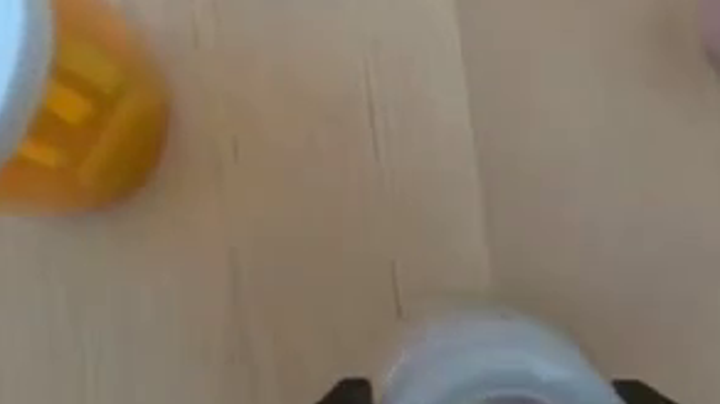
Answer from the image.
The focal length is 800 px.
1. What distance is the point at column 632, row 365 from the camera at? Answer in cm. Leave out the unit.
14.4
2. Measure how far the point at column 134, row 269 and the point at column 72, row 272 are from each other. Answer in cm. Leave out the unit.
1.1
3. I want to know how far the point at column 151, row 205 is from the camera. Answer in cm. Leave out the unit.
14.8
